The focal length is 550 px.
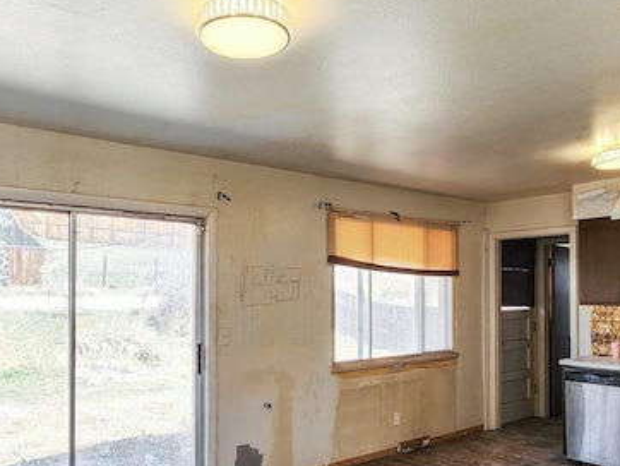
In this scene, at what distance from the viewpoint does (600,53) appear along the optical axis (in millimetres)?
2454

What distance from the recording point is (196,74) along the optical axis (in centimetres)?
256

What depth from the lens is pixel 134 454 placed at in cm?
353

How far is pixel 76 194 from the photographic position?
339 cm

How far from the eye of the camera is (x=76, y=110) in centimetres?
297

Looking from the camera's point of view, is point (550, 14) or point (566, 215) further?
point (566, 215)

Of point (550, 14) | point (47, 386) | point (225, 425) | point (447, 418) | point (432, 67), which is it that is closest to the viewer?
point (550, 14)

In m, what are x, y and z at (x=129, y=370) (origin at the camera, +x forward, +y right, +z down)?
(3.56, -1.22, 0.93)

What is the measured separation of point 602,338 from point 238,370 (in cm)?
352

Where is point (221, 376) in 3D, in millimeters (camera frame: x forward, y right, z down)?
(3927, -653, 1057)

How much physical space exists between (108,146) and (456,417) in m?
4.39

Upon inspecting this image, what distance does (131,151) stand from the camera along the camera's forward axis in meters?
3.66

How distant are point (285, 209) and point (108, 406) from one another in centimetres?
201

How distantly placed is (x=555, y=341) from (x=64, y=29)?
6635mm

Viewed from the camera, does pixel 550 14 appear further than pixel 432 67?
No

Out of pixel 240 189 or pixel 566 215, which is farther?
pixel 566 215

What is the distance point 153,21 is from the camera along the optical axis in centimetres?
206

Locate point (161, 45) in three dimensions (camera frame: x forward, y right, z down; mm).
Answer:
(2252, -597, -740)

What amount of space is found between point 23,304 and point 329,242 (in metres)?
2.46

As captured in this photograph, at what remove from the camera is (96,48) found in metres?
2.26

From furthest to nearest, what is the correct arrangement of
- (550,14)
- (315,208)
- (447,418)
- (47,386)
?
1. (447,418)
2. (315,208)
3. (47,386)
4. (550,14)

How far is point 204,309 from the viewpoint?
12.8 ft

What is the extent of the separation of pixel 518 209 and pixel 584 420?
2252mm
